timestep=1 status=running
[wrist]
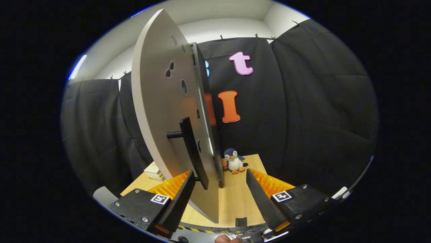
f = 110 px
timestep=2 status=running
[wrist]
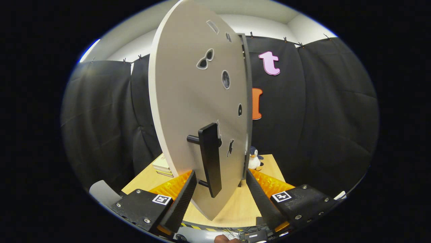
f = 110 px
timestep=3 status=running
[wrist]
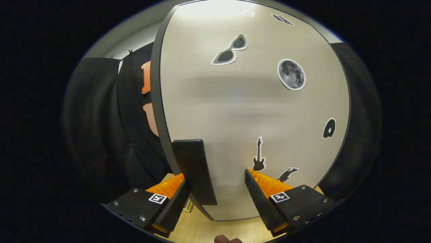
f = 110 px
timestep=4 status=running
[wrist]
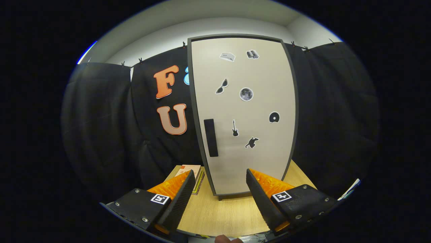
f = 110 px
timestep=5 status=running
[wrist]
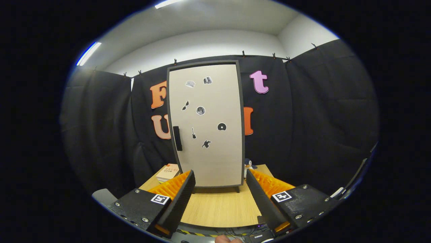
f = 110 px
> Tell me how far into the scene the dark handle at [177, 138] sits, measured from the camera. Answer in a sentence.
The camera is 21.1in from the dark handle at [177, 138].
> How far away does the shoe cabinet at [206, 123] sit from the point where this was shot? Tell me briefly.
Looks like 21.2in.
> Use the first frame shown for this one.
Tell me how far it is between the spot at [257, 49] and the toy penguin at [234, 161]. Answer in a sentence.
The distance is about 42.5in.
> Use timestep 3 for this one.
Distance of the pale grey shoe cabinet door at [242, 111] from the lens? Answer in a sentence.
The camera is 4.5in from the pale grey shoe cabinet door at [242, 111].
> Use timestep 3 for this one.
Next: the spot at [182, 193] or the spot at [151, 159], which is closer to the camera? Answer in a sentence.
Pretty sure it's the spot at [182, 193].
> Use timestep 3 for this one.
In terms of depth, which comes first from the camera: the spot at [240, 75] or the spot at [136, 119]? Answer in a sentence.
The spot at [240, 75] is closer to the camera.
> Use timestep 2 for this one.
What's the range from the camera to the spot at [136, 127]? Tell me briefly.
36.8in.
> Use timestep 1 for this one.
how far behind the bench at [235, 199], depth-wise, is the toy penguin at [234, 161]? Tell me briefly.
Roughly 9.4in.
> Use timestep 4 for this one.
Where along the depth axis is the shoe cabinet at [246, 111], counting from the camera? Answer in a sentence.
I'd estimate 13.7in.
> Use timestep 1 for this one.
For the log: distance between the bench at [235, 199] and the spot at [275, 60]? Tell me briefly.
Around 47.3in.
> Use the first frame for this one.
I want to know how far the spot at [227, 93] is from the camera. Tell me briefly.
Close to 34.2in.
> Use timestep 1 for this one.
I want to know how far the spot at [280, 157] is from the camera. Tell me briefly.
36.6in.
